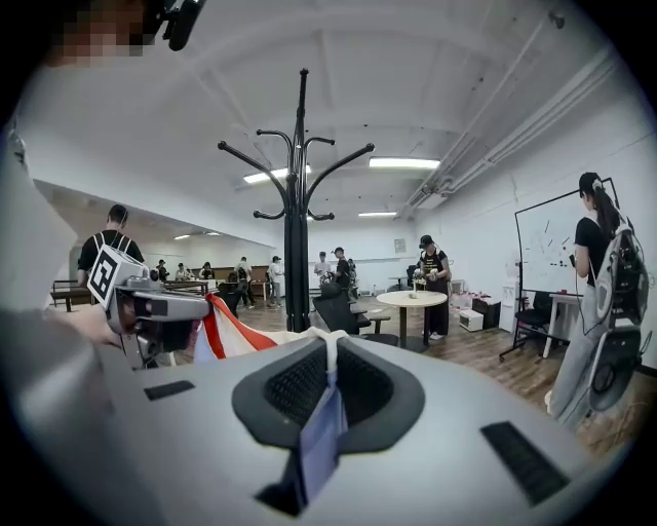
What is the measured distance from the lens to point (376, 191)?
14.364 ft

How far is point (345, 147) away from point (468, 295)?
391.2 centimetres

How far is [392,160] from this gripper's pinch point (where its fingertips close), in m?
2.75

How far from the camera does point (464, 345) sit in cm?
166.5

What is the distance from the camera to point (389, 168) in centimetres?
320.6

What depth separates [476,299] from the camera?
221.5 cm

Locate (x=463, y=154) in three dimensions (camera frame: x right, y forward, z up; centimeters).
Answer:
(249.3, 209.4, 208.3)

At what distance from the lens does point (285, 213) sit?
13.96 inches

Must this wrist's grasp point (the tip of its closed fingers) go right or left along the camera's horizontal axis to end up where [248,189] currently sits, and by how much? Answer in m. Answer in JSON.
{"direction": "left", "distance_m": 2.320}

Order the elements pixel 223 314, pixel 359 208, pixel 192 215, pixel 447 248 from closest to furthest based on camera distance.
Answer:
pixel 223 314, pixel 192 215, pixel 447 248, pixel 359 208

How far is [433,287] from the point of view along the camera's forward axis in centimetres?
222.9

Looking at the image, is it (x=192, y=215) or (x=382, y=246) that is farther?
(x=382, y=246)

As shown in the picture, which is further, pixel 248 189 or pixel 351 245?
pixel 351 245

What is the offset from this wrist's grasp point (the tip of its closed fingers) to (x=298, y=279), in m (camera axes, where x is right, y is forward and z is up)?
(-0.073, 0.238, 0.015)

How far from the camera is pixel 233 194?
11.760 feet

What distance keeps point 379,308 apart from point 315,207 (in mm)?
3963

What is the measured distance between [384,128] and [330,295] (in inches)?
117.77

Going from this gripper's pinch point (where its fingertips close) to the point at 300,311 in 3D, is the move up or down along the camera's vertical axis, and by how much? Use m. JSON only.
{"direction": "down", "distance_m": 0.059}

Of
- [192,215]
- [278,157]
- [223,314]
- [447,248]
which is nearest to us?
[223,314]

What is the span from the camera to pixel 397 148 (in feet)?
8.78

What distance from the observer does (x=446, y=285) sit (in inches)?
84.09

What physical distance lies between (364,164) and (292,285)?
3743 millimetres

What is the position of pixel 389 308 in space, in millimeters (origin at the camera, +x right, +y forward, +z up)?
(1561, 4107, -1270)

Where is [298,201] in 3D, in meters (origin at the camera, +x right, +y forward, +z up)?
(-0.086, 0.360, 0.150)

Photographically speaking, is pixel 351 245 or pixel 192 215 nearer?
pixel 192 215

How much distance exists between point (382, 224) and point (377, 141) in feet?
10.99

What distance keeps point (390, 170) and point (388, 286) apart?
4019mm
